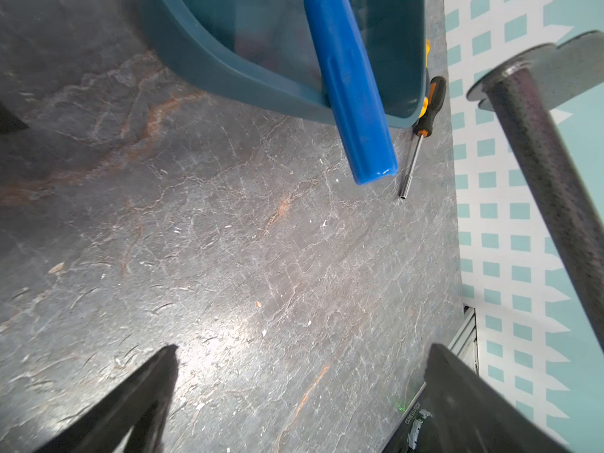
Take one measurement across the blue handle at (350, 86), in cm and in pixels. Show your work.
Actual size ~ 2.7 cm
Opposite edges: (327, 94), (375, 79)
Apparent size = sqrt((375 - 327)**2 + (94 - 79)**2) = 50 px
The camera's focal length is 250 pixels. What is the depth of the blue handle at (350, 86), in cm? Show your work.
Depth = focal length * actual size / apparent size = 250 * 2.7 / 50 = 13.5 cm
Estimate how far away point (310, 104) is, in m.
0.157
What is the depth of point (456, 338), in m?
0.531
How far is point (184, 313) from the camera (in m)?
0.177
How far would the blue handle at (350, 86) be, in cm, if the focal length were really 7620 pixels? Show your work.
Depth = focal length * actual size / apparent size = 7620 * 2.7 / 50 = 411.5 cm
